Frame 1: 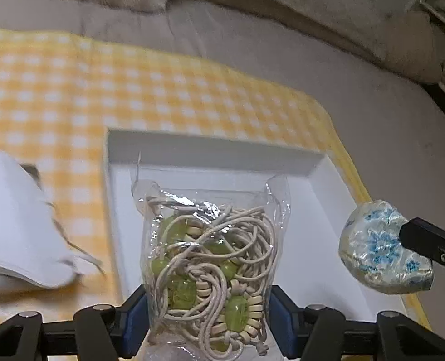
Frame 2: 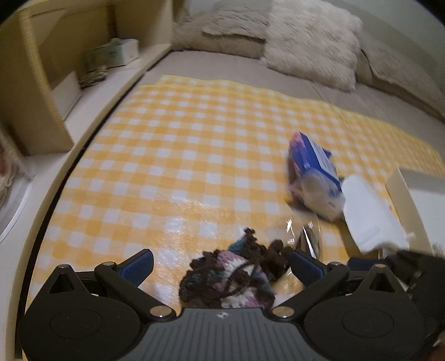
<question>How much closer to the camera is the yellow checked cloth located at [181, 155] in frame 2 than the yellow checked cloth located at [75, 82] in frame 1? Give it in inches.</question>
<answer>5.3</answer>
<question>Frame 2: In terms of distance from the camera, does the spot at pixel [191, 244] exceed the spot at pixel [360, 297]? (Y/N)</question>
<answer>Y</answer>
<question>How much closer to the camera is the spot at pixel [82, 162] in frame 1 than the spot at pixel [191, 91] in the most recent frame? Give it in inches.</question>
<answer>2.7</answer>
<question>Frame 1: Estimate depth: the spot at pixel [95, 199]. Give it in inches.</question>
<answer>13.1</answer>
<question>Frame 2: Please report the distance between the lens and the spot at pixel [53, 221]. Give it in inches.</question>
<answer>8.1</answer>
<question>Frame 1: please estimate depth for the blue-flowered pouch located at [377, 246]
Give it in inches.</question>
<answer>8.1</answer>
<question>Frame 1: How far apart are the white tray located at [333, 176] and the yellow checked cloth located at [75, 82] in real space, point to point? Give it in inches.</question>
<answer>15.4</answer>
